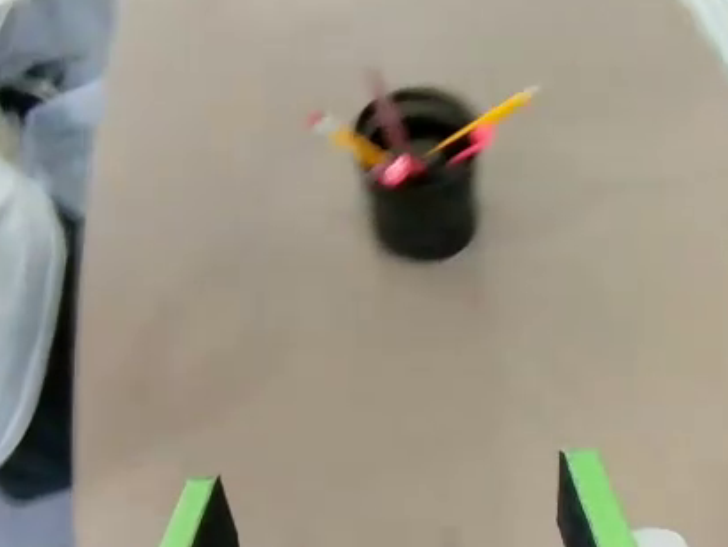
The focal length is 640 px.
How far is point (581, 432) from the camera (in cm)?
40.9
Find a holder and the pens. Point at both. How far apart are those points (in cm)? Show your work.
Holder: pixel (423, 201), depth: about 39.9 cm
Pens: pixel (396, 173), depth: about 37.3 cm
Offset across the image: about 2.1 cm
Depth offset = 39.9 - 37.3 = 2.6 cm
Straight-line distance = sqrt(offset across the image^2 + depth offset^2) = sqrt(2.1^2 + 2.6^2) = 3.3 cm
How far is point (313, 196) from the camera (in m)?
0.50
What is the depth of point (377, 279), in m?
0.47
